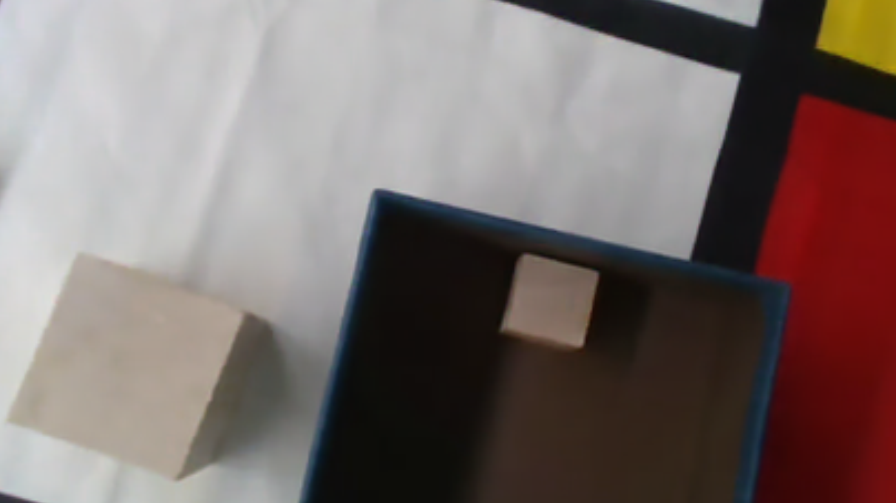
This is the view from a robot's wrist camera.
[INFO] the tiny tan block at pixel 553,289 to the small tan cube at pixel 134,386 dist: 6 inches
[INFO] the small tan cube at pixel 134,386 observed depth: 13 inches
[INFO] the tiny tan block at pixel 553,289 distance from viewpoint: 15 inches
